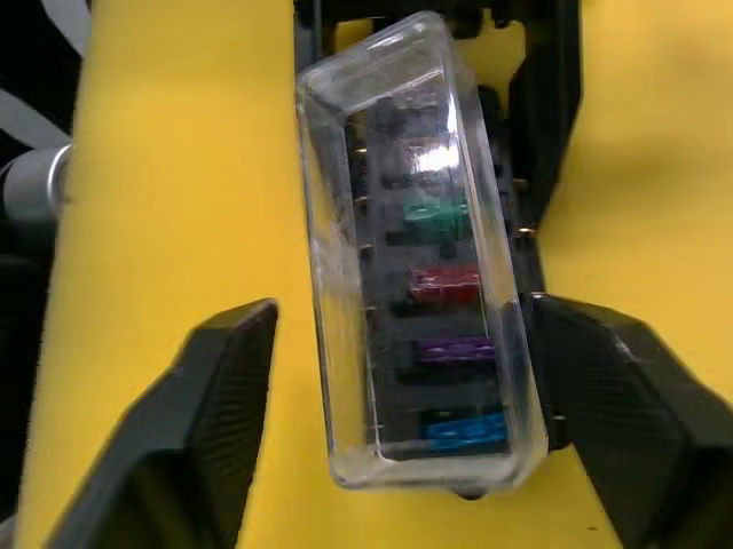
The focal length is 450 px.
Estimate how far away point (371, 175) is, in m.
0.118
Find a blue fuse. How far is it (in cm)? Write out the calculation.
Pixel: (449, 435)
Opposite edges: (426, 439), (505, 426)
Span in pixels = √((505 − 426)² + (439 − 426)²) = 80 px
Real span ≈ 1.7 cm
Distance = focal length × real span ÷ span in pixels = 450 × 1.7 ÷ 80 = 9.6 cm
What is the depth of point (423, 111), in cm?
11.4
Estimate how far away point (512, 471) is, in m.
0.092
